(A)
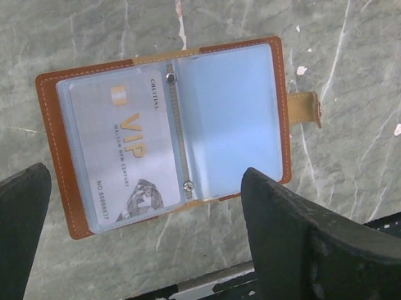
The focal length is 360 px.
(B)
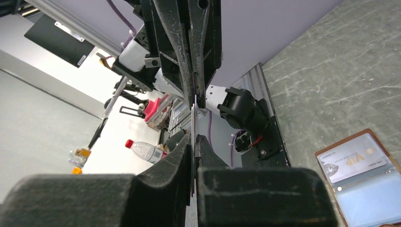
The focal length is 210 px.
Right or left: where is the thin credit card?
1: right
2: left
1

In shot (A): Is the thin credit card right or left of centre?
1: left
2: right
1

